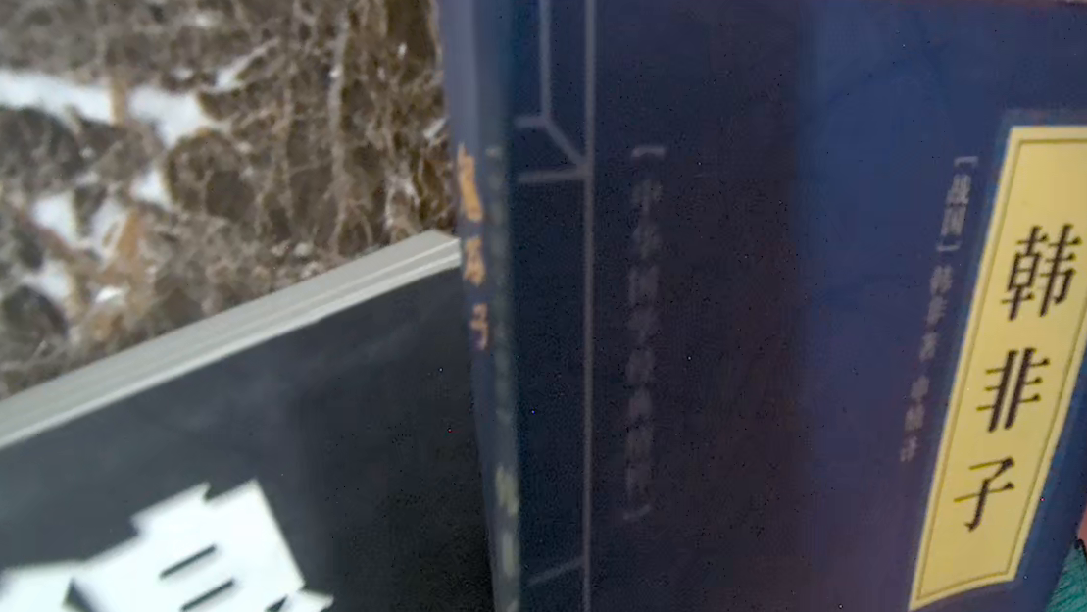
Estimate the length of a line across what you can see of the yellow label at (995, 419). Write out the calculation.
Real size ≈ 8.7 cm
Endpoints: (943, 598), (1081, 126)
Apparent size = sqrt((1081 - 943)^2 + (598 - 126)^2) = 492 px
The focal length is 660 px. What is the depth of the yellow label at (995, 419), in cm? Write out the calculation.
Distance = focal length * real size / apparent size = 660 * 8.7 / 492 = 11.7 cm
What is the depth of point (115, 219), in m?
0.108
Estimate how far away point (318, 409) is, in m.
0.114
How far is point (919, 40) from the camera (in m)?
0.091
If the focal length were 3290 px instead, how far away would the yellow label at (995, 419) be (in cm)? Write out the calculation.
Distance = focal length * real size / apparent size = 3290 * 8.7 / 492 = 58.2 cm
